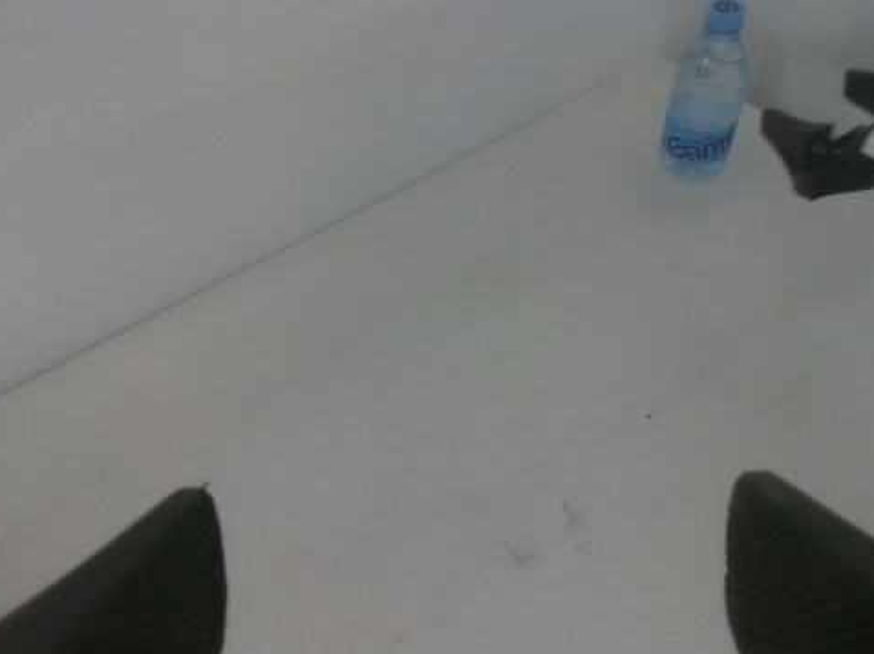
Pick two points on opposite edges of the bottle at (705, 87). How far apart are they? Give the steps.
True span ~ 6.3 cm
Endpoints: (675, 80), (745, 97)
Span in the image = sqrt((745 - 675)**2 + (97 - 80)**2) = 72 px
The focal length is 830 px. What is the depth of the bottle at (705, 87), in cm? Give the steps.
Distance = focal length * true span / span in the image = 830 * 6.3 / 72 = 72.6 cm
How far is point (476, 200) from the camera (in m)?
0.802
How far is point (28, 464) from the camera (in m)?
0.634
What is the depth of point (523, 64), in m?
0.820
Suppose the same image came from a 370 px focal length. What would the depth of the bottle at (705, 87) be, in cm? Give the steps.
Distance = focal length * true span / span in the image = 370 * 6.3 / 72 = 32.4 cm
